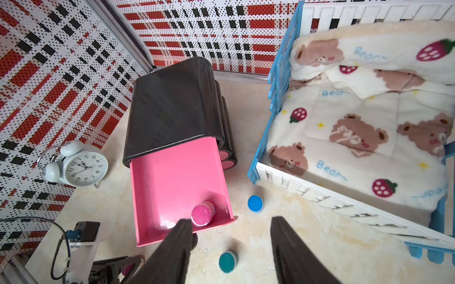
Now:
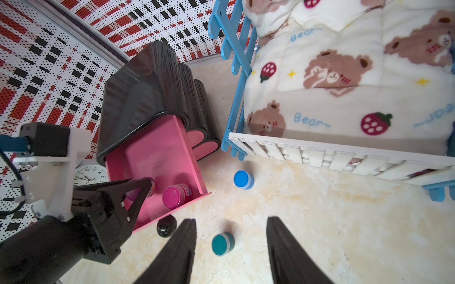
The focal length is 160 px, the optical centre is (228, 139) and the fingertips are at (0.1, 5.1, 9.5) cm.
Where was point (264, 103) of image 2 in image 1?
[290, 142]
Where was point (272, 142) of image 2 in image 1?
[298, 182]
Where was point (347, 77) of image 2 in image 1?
[367, 143]
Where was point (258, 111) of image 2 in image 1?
[282, 146]
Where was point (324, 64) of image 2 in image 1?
[350, 126]
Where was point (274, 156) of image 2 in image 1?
[287, 188]
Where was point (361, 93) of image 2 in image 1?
[376, 160]
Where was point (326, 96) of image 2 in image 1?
[348, 153]
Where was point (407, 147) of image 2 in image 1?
[404, 212]
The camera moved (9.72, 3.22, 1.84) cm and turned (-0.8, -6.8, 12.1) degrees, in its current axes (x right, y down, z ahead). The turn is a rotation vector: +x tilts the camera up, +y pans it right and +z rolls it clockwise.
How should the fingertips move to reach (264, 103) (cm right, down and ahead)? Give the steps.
In image 1: (290, 142)
Lens distortion: small
Corrected for the turn = (290, 142) rotated by (0.8, 6.8, -12.1) degrees = (312, 124)
Parallax in x = 312 − 264 = 48 px
Pixels from centre = 312 − 228 = 84 px
Depth = (focal length × move right − pixels from centre × move ahead) ÷ parallax = (160 × 9.72 − 84 × 1.84) ÷ 48 = (1555.2 − 154.56) ÷ 48 = 1400.64 ÷ 48 = 29.2 cm
Right of the camera ≈ 6.5 cm
Down from the camera ≈ -6.1 cm
Offset = (right, down, depth) − fingertips = (6.5, -6.1, 29.2) − (0.1, 5.1, 9.5) = (6.4, -11.2, 19.7) cm
Would the fingertips close on that exact spot? no
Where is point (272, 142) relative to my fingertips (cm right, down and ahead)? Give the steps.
In image 1: (298, 182)
Lens distortion: small
Corrected for the turn = (298, 182) rotated by (0.8, 6.8, -12.1) degrees = (330, 164)
Parallax in x = 330 − 272 = 58 px
Pixels from centre = 330 − 228 = 102 px
Depth = (focal length × move right − pixels from centre × move ahead) ÷ parallax = (160 × 9.72 − 102 × 1.84) ÷ 58 = (1555.2 − 187.68) ÷ 58 = 1367.52 ÷ 58 = 23.6 cm
Right of the camera = (x − centre x) × depth ÷ focal length = (272 − 228) × 23.6 ÷ 160 = 6.5 cm
Down from the camera = (y − centre y) × depth ÷ focal length = (142 − 139) × 23.6 ÷ 160 = 0.4 cm
Offset = (right, down, depth) − fingertips = (6.5, 0.4, 23.6) − (0.1, 5.1, 9.5) = (6.4, -4.7, 14.1) cm
Would the fingertips close on that exact spot? no
